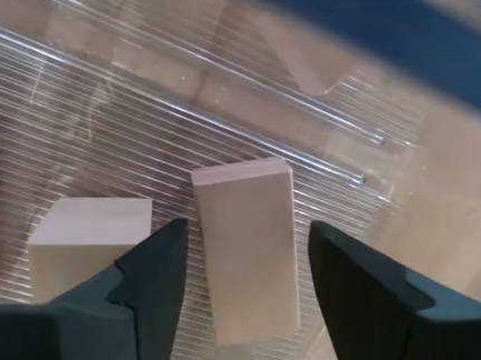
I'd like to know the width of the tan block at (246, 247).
about 2.8 cm
